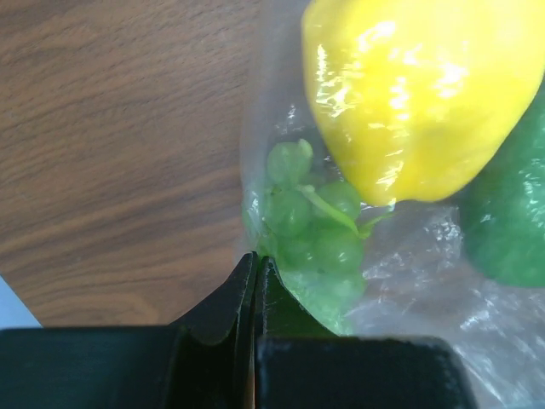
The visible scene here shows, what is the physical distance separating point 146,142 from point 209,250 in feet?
0.244

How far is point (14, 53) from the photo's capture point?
0.167 m

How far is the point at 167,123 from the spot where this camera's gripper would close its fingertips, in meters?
0.090

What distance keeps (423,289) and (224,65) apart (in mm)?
169

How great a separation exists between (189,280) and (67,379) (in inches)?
7.76

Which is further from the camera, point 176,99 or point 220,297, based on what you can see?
point 176,99

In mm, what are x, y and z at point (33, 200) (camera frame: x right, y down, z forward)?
(-152, -4, 203)

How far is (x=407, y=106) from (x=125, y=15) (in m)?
0.136

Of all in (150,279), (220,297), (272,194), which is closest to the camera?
(220,297)

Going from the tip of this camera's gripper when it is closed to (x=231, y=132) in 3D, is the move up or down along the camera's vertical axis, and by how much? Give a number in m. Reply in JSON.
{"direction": "up", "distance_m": 0.064}

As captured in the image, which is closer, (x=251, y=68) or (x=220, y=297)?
(x=220, y=297)

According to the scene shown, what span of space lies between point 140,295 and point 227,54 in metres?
0.168

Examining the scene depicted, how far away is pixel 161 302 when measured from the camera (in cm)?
23.0

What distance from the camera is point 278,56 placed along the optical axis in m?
0.158

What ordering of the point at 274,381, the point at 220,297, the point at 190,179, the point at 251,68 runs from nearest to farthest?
the point at 274,381, the point at 220,297, the point at 251,68, the point at 190,179

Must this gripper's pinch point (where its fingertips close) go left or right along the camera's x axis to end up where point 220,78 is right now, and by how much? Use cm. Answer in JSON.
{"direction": "left", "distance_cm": 2.1}

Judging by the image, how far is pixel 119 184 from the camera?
19.4 cm

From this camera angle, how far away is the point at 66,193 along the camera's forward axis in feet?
0.654

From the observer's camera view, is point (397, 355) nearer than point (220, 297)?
Yes

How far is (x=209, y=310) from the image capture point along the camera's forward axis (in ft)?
0.278

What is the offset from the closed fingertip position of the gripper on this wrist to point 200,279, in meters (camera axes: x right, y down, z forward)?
(-0.043, 0.024, 0.071)

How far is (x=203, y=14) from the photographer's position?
152 millimetres

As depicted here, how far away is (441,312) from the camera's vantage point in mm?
208

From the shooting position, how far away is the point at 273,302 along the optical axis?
0.299 feet

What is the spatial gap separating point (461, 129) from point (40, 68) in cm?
19.9

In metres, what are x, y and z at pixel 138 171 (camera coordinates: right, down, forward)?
(-0.080, -0.020, 0.189)

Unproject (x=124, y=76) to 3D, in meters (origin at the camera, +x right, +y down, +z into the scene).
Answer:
(-0.078, -0.067, 0.167)
